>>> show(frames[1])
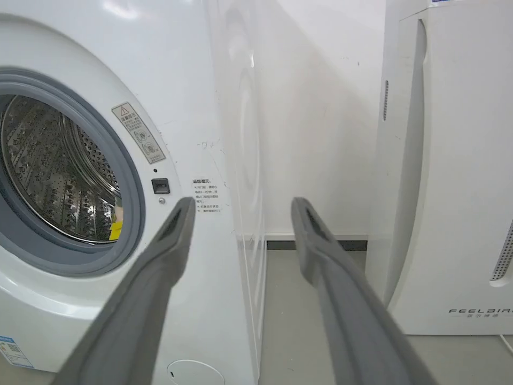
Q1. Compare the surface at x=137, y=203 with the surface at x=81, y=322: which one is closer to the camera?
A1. The surface at x=137, y=203 sits closer.

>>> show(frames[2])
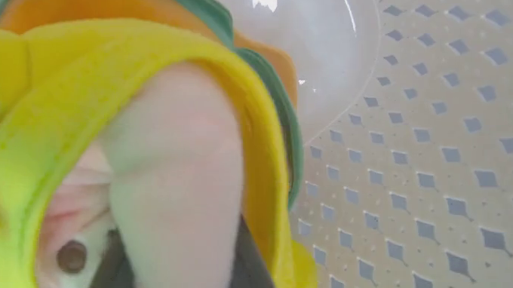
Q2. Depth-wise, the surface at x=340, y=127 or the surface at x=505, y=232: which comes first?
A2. Closer: the surface at x=505, y=232

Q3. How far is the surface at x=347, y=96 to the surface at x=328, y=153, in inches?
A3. Best guess: 1.2 inches.

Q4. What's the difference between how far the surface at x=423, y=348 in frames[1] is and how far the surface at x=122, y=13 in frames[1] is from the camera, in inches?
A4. Estimated 14.1 inches.

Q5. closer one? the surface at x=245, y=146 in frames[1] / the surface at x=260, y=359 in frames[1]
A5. The surface at x=245, y=146 in frames[1].

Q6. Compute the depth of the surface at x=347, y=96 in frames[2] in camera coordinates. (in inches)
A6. About 7.7 inches.

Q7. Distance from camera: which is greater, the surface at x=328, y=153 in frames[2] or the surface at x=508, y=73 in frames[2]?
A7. That would be the surface at x=328, y=153 in frames[2].

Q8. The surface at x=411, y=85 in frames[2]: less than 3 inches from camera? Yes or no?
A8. No.

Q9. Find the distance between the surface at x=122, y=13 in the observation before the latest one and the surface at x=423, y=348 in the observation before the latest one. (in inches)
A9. My estimate is 32.7 inches.

